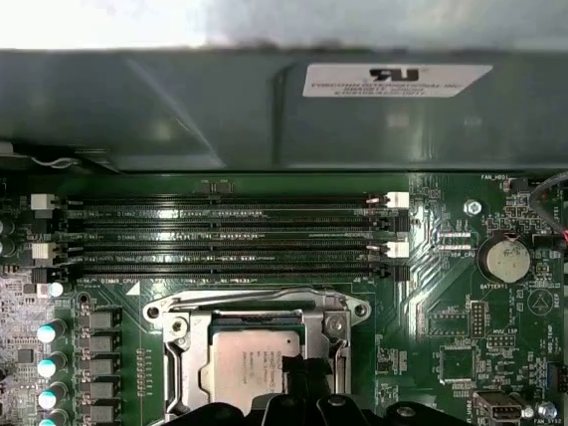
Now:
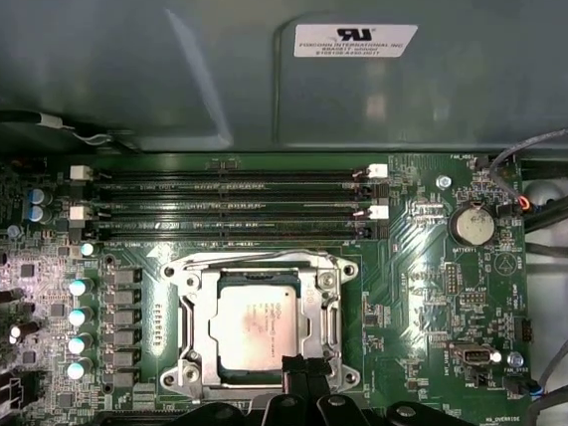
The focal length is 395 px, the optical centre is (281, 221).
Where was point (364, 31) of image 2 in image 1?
[410, 71]
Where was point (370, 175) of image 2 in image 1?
[388, 205]
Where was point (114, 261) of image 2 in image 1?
[89, 300]
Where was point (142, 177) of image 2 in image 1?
[119, 203]
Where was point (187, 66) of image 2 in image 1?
[154, 102]
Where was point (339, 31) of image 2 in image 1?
[373, 71]
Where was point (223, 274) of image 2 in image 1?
[215, 316]
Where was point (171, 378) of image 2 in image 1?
out of view
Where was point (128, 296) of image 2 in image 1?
[106, 342]
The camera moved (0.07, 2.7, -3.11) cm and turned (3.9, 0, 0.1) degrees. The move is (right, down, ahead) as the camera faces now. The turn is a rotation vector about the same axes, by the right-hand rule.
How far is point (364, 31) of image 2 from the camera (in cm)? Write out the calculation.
Same point in image 1: (410, 71)
Lens distortion: small
Without the rotation = (410, 71) rotated by (-3.9, 0, -0.1) degrees = (407, 101)
Shift in y = 101 - 31 = 70 px
Pixels from centre = 101 - 221 = -120 px
Depth = (focal length · move down - pixels from centre · move ahead) / shift = (395 · 2.7 - (-120) · (-3.11)) / 70 = (1066.5 - 373.2) / 70 = 693.3 / 70 = 9.9 cm
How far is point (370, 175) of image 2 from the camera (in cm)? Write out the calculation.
Same point in image 1: (388, 205)
Lens distortion: small
Without the rotation = (388, 205) rotated by (-3.9, 0, -0.1) degrees = (388, 232)
Shift in y = 232 - 175 = 57 px
Pixels from centre = 232 - 221 = 11 px
Depth = (focal length · move down - pixels from centre · move ahead) / shift = (395 · 2.7 - 11 · (-3.11)) / 57 = (1066.5 - (-34.21)) / 57 = 1100.71 / 57 = 19.3 cm
